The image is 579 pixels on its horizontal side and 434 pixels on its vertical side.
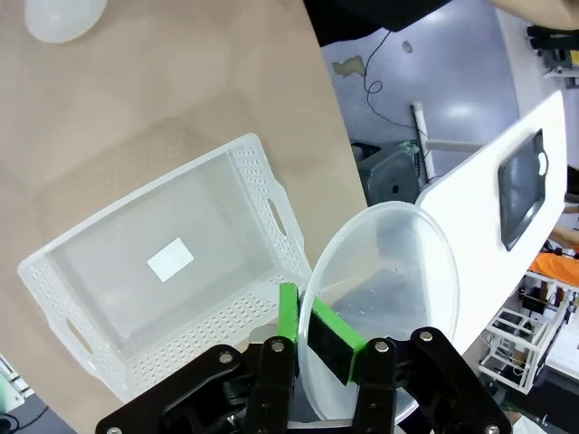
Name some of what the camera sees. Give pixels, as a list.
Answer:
- clear funnel [385,289]

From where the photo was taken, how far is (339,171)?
0.492 meters

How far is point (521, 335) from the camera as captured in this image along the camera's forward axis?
2698 millimetres

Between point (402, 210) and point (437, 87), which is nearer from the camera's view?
point (402, 210)

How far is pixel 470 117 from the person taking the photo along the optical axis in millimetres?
2076

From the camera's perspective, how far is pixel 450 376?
0.089 m

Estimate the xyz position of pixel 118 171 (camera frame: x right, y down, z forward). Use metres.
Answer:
(-0.199, -0.057, 0.337)

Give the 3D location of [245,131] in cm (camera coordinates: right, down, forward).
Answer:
(-5.8, -11.5, 40.5)

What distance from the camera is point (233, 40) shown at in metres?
0.369

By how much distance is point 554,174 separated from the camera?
1.048 m

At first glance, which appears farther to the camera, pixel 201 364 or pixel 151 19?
pixel 151 19

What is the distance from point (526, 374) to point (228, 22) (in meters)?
3.894

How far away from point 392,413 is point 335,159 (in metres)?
0.434

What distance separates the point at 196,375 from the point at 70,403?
432mm

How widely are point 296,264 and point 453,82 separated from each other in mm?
2105

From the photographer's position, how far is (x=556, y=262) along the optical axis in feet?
7.858

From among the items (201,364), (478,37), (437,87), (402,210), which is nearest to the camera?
(201,364)

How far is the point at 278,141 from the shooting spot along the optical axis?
1.413ft
